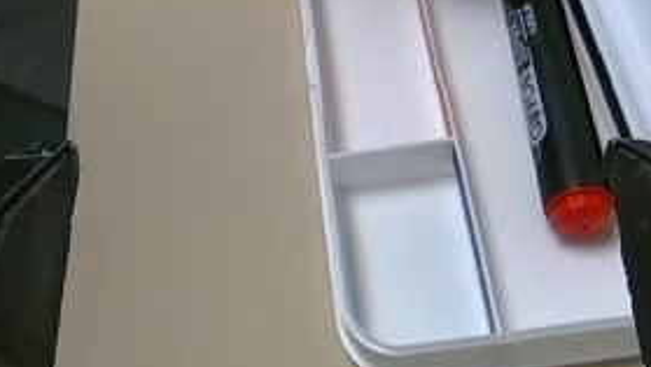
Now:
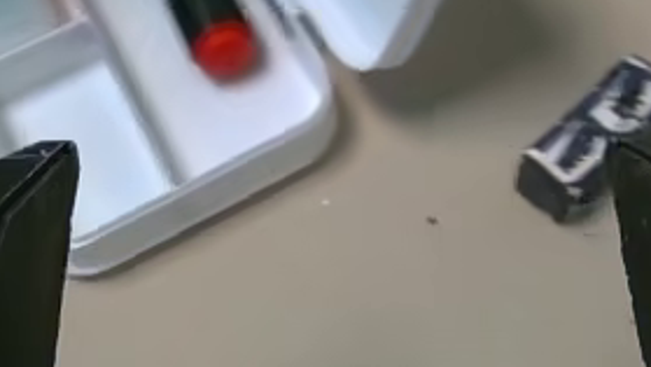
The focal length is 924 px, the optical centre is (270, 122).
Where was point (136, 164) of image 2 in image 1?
[463, 292]
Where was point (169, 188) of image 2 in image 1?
[491, 329]
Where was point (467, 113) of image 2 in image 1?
out of view
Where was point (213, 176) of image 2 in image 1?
[541, 334]
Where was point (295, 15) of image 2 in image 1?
out of view
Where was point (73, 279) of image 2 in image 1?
out of view
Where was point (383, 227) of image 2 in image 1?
out of view
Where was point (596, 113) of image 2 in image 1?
out of view
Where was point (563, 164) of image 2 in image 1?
out of view
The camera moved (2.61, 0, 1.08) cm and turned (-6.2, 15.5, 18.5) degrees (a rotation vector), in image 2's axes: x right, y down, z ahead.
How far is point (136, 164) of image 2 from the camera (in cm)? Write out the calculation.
In image 1: (463, 292)
Lens distortion: small
With the camera's turn undone = (463, 292) rotated by (6.2, -15.5, -18.5) degrees = (240, 161)
Disparity in x = 240 − 136 = 104 px
Pixels from centre = 240 − 270 = -30 px
Depth = (focal length × move right − pixels from centre × move ahead) / disparity = (924 × 2.61 − (-30) × 1.08) / 104 = (2411.64 − (-32.4)) / 104 = 2444.04 / 104 = 23.5 cm
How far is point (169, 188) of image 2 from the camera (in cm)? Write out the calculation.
In image 1: (491, 329)
Lens distortion: small
With the camera's turn undone = (491, 329) rotated by (6.2, -15.5, -18.5) degrees = (275, 185)
Disparity in x = 275 − 169 = 106 px
Pixels from centre = 275 − 270 = 5 px
Depth = (focal length × move right − pixels from centre × move ahead) / disparity = (924 × 2.61 − 5 × 1.08) / 106 = (2411.64 − 5.4) / 106 = 2406.24 / 106 = 22.7 cm
